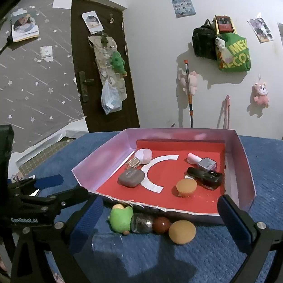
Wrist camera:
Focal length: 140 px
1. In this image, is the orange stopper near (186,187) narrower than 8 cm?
yes
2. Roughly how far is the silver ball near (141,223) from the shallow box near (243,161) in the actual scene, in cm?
19.9 cm
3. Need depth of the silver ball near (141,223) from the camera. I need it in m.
0.184 m
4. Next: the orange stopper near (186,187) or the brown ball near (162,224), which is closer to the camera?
the brown ball
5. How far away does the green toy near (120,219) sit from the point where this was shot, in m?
0.186 m
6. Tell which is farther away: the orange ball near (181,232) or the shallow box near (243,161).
the shallow box
